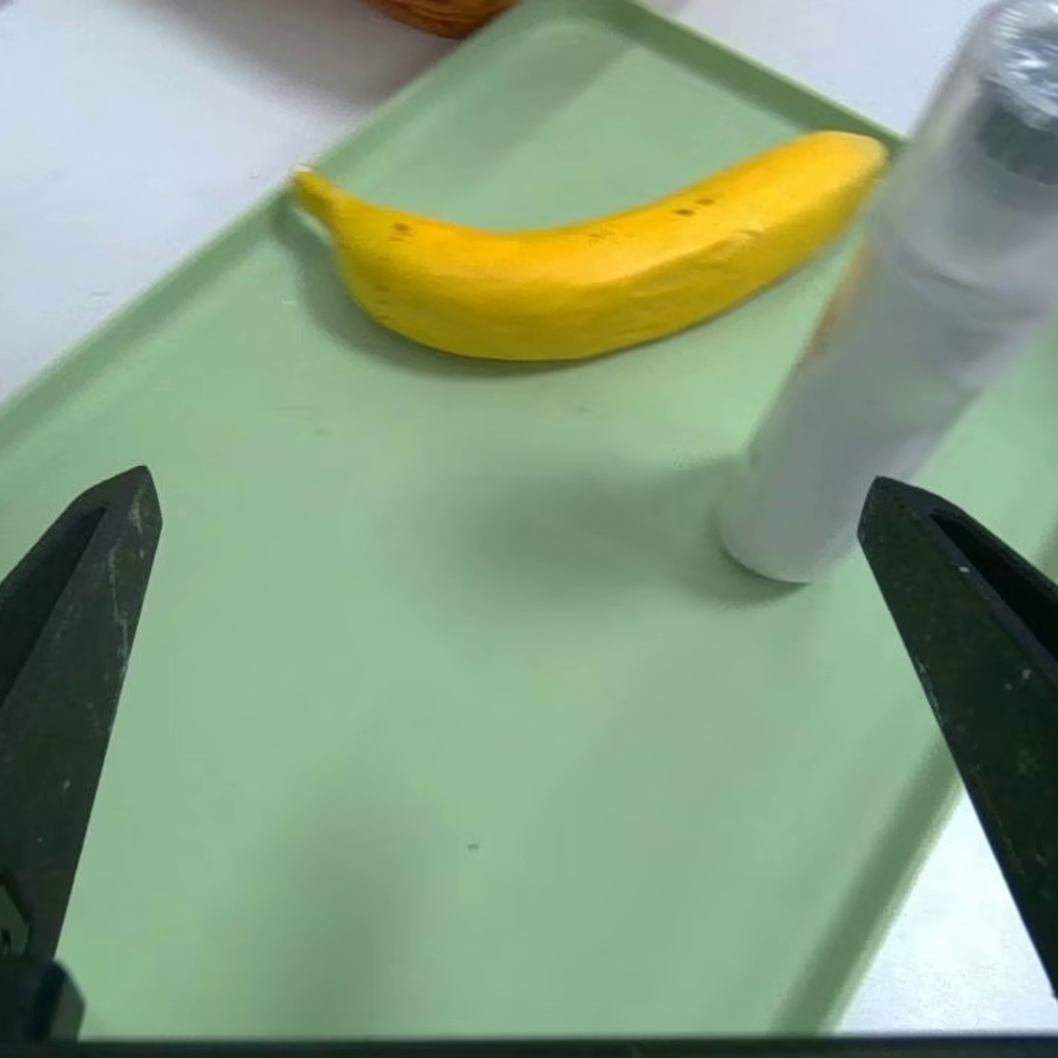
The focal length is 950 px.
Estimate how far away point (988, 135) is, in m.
0.15
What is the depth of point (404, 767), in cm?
24.3
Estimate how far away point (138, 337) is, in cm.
30.3
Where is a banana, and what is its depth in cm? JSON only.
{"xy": [570, 291], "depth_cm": 27.6}
